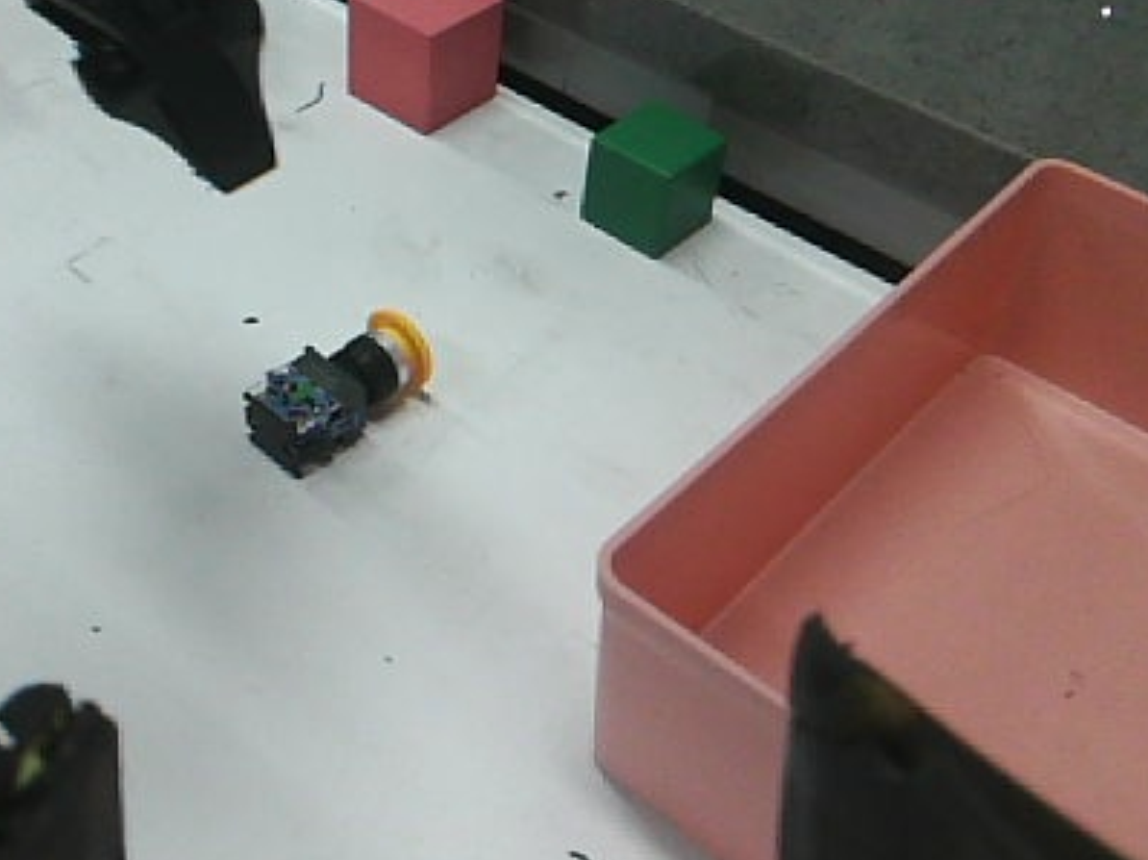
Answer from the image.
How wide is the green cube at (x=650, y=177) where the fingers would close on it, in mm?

Edge to edge, the green cube at (x=650, y=177) spans 67 mm.

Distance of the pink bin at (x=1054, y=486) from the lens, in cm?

The camera sees the pink bin at (x=1054, y=486) at a depth of 58.9 cm.

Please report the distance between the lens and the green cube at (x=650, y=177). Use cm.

The camera sees the green cube at (x=650, y=177) at a depth of 67.0 cm.

